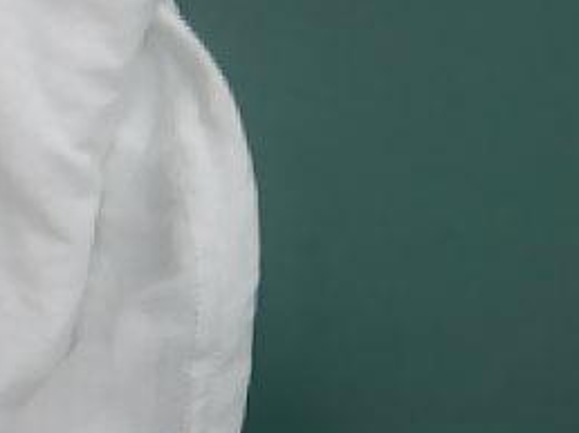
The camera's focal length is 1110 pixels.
| viewer distance to the point at column 5, row 326 | 279 millimetres |
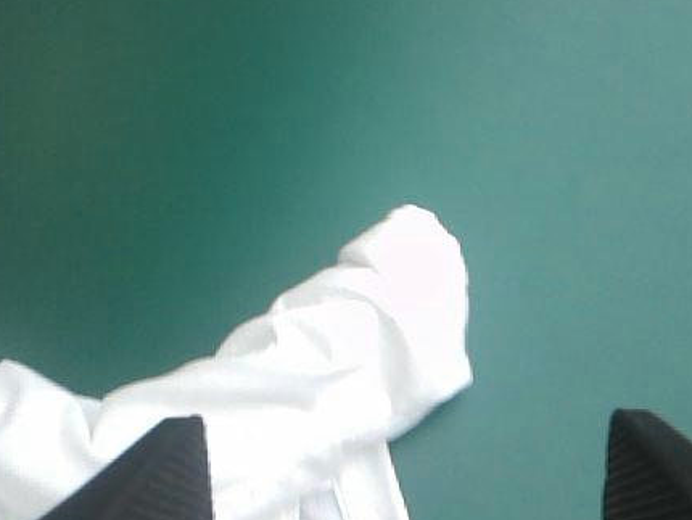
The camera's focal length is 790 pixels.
| viewer distance to the point at column 404, row 29 | 410 millimetres |
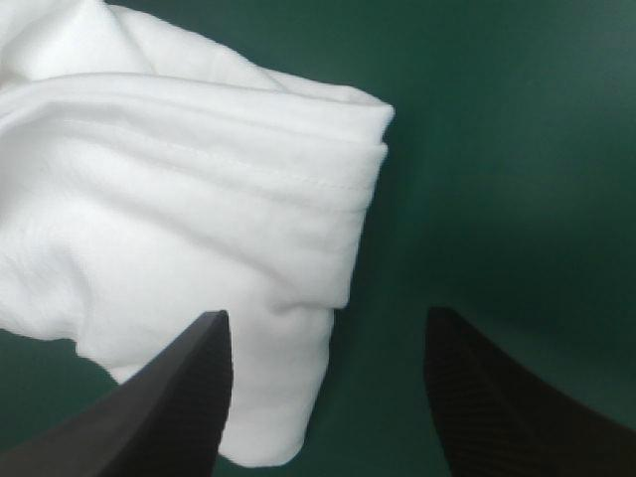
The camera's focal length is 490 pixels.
| viewer distance to the point at column 76, row 430 | 71 millimetres |
